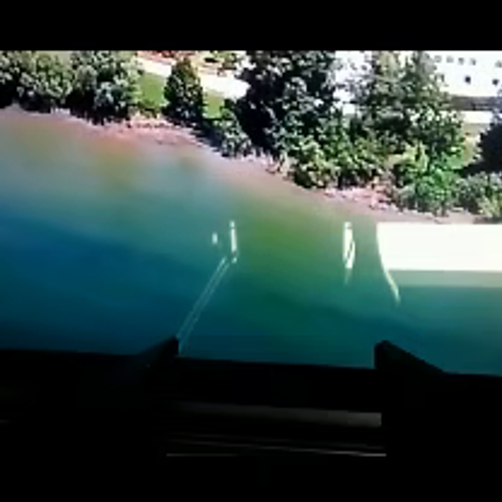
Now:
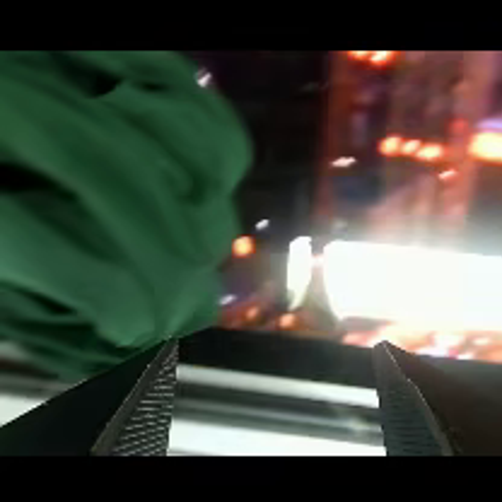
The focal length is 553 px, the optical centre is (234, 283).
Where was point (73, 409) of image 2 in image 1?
on the gripper
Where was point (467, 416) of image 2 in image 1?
on the gripper
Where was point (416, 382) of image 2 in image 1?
on the gripper
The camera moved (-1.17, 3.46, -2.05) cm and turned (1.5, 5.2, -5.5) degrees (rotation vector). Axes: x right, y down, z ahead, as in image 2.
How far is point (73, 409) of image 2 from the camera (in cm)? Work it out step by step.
In image 1: it moves with the camera, so can't triangulate
Estimated depth ≈ 12.2 cm
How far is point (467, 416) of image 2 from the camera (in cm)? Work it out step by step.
In image 1: it moves with the camera, so can't triangulate
Estimated depth ≈ 12.4 cm
